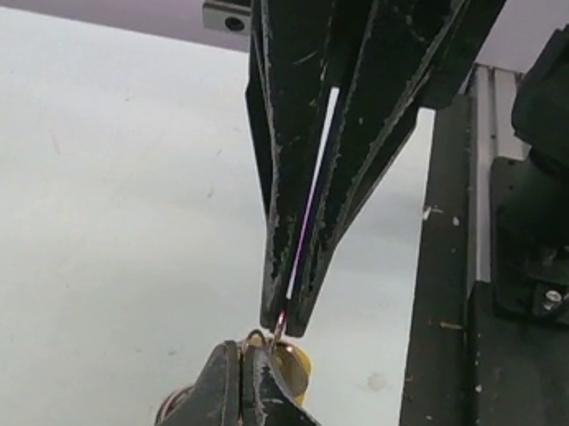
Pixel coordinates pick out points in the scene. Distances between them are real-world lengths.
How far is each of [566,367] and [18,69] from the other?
1.779 ft

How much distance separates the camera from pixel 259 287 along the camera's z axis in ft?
1.378

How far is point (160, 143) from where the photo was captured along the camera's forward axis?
1.789 feet

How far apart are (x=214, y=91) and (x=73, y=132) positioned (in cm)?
15.2

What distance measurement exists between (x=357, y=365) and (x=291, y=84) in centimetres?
26.6

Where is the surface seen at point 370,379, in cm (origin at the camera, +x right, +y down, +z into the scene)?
(5.0, 9.7, 37.0)

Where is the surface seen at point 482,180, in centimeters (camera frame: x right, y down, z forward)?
(16.8, -2.7, 56.4)

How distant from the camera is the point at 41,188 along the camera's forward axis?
1.559ft

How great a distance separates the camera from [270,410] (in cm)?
10.1

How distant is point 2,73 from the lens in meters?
0.615

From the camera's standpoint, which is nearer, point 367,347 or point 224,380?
point 224,380

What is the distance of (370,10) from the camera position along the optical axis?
0.137 metres

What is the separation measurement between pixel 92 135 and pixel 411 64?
0.449 meters

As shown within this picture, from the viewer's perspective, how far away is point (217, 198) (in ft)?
1.620

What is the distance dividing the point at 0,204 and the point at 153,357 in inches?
7.21

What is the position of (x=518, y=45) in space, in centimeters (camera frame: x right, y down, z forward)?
(25.7, -18.3, 74.5)

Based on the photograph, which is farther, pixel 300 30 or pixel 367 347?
pixel 367 347

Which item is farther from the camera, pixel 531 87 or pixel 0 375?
pixel 531 87

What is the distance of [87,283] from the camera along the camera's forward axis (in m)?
0.401

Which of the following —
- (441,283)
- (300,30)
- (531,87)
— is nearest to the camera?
(300,30)

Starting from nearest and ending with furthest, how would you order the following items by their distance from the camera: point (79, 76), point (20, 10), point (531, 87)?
1. point (531, 87)
2. point (79, 76)
3. point (20, 10)

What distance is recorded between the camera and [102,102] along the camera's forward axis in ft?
1.940
